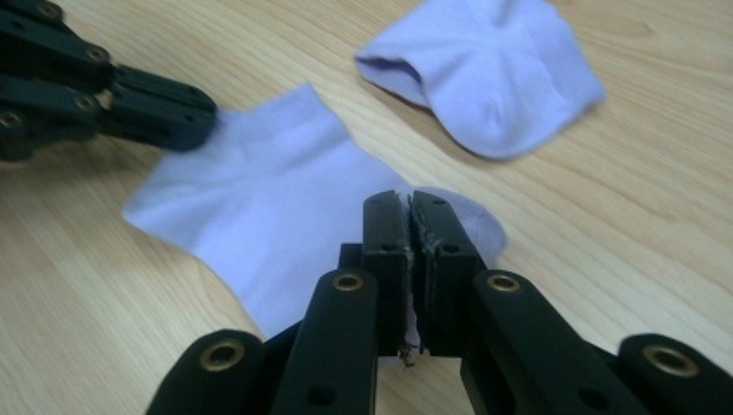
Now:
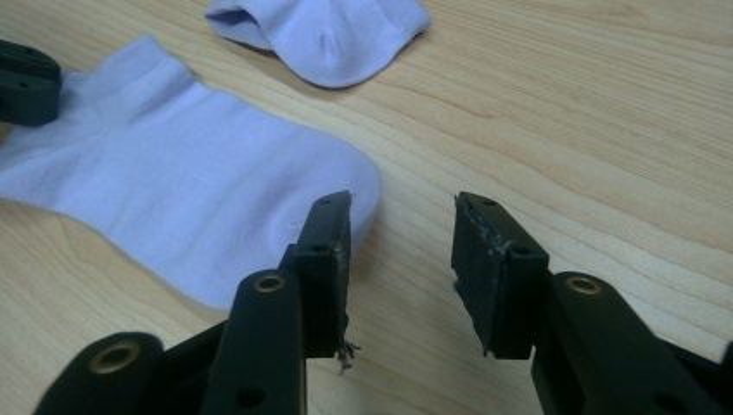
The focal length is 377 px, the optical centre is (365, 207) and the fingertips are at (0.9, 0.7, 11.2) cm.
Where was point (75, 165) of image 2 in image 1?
[219, 209]
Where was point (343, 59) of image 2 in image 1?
[507, 130]
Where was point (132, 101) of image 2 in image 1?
[282, 147]
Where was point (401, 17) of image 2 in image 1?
[572, 87]
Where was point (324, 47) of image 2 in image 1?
[488, 115]
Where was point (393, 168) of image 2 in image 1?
[544, 254]
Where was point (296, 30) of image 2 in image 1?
[460, 91]
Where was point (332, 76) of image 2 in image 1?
[492, 146]
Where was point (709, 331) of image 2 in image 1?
out of view
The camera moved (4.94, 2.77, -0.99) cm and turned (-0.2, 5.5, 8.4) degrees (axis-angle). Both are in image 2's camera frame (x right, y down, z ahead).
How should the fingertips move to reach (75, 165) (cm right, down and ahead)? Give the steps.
Same point in image 1: (219, 209)
Lens distortion: small
Corrected for the turn = (219, 209) rotated by (0.2, -5.5, -8.4) degrees = (178, 233)
Parallax in x = 178 - 75 = 103 px
Pixels from centre = 178 - 365 = -187 px
Depth = (focal length * move right - pixels from centre * move ahead) / parallax = (377 * 4.94 - (-187) * (-0.99)) / 103 = (1862.38 - 185.13) / 103 = 1677.25 / 103 = 16.3 cm
Right of the camera: about -12.7 cm
Down from the camera: about -1.8 cm
From the fingertips = (right, down, depth) - fingertips = (-12.7, -1.8, 16.3) - (0.9, 0.7, 11.2) = (-13.6, -2.5, 5.1) cm
Between the fingers? no
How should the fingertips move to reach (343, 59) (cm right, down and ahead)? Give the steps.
Same point in image 1: (507, 130)
Lens distortion: small
Corrected for the turn = (507, 130) rotated by (0.2, -5.5, -8.4) degrees = (455, 114)
Parallax in x = 455 - 343 = 112 px
Pixels from centre = 455 - 365 = 90 px
Depth = (focal length * move right - pixels from centre * move ahead) / parallax = (377 * 4.94 - 90 * (-0.99)) / 112 = (1862.38 - (-89.1)) / 112 = 1951.48 / 112 = 17.4 cm
Right of the camera = (x - centre x) * depth / focal length = (343 - 365) * 17.4 / 377 = -1.0 cm
Down from the camera = (y - centre y) * depth / focal length = (59 - 207) * 17.4 / 377 = -6.8 cm
From the fingertips = (right, down, depth) - fingertips = (-1.0, -6.8, 17.4) - (0.9, 0.7, 11.2) = (-1.9, -7.5, 6.2) cm
Between the fingers? no
